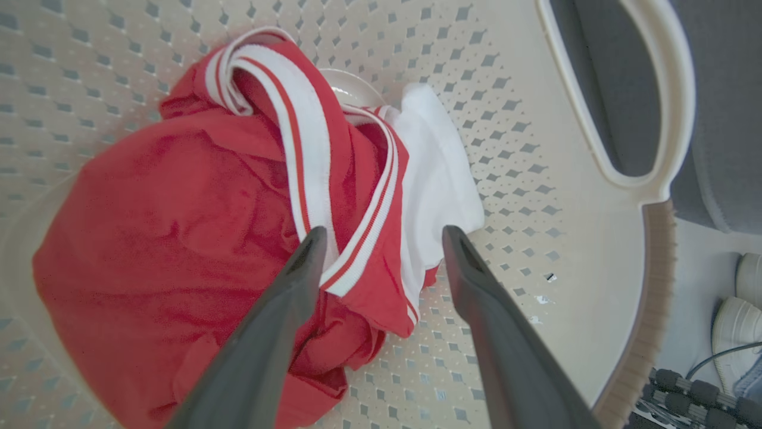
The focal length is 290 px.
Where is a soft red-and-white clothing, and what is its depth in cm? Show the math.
Position in the image: (178, 226)
Edges: (94, 392), (425, 86)
Span in the image = √((425 − 94)² + (392 − 86)²) = 451 px
Physical span ≈ 25.3 cm
Depth = focal length × physical span ÷ span in the image = 290 × 25.3 ÷ 451 = 16.3 cm
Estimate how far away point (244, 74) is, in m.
0.14
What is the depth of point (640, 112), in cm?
24.1
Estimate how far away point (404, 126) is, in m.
0.16
